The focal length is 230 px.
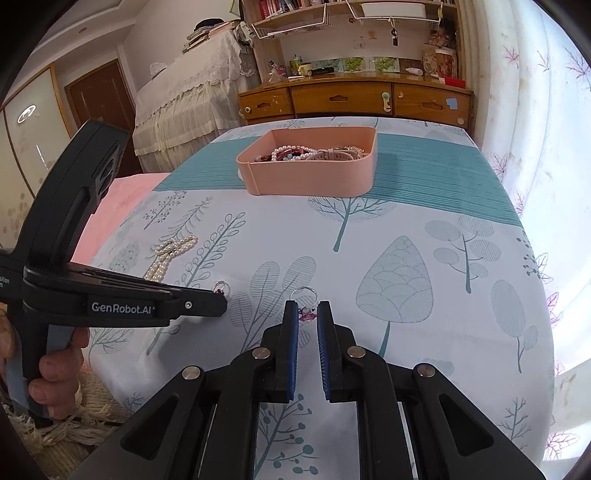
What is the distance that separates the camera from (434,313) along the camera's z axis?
0.14 m

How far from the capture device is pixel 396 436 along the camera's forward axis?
0.133ft

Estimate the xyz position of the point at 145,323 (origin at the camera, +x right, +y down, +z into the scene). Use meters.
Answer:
(-0.069, 0.030, 0.077)

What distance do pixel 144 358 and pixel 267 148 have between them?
0.34 m

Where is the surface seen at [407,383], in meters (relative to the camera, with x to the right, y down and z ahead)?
(0.036, 0.045, 0.065)

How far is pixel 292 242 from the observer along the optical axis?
0.22 m

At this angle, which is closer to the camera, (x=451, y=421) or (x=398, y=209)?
(x=451, y=421)

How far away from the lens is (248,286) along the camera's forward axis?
19.0 centimetres

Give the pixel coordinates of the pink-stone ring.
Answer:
[304, 293]

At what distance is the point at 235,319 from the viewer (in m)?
0.17

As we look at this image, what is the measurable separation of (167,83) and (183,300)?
202.2 cm

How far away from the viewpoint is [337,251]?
0.651ft

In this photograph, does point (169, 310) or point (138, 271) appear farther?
point (138, 271)

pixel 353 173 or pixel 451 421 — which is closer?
pixel 451 421

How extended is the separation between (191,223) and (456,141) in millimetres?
483

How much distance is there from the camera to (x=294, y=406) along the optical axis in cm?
11.9

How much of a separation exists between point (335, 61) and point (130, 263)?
1.57 meters

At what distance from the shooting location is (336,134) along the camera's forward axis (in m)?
0.31
